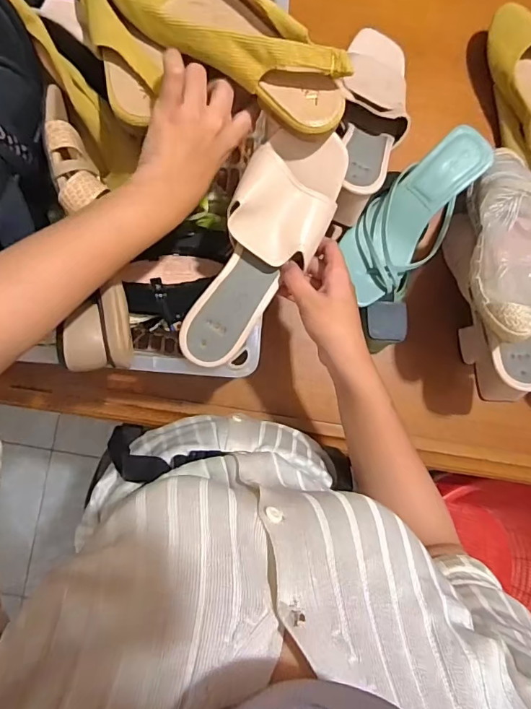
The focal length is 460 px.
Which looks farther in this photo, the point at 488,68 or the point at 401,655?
the point at 488,68

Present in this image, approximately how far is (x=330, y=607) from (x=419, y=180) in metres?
0.455

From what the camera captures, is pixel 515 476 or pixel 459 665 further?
pixel 515 476

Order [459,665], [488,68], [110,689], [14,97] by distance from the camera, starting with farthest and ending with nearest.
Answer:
1. [488,68]
2. [14,97]
3. [459,665]
4. [110,689]

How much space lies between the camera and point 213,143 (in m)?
0.375

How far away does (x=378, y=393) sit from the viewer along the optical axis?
41.1cm

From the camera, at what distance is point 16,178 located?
414 millimetres

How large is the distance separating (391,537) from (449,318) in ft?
1.297

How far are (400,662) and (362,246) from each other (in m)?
0.430

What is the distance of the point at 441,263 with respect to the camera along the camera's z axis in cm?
59.8

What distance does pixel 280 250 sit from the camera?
41.2 cm

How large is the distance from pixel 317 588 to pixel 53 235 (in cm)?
29.2

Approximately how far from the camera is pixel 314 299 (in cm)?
40.8

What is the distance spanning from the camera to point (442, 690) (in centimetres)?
21.5

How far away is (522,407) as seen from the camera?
60.2 centimetres

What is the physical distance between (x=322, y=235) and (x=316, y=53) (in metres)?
0.142

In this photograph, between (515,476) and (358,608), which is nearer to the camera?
(358,608)

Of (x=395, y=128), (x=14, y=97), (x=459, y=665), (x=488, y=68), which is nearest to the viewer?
(x=459, y=665)

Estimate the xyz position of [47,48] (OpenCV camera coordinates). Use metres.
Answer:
(-0.181, -0.253, 0.384)

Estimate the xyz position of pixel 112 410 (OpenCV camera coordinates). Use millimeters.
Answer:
(-190, 69, 574)

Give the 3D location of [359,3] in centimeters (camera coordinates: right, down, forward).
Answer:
(13.1, -48.7, 64.5)

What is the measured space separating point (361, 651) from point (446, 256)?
0.494 m

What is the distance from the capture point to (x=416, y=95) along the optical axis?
0.651 metres
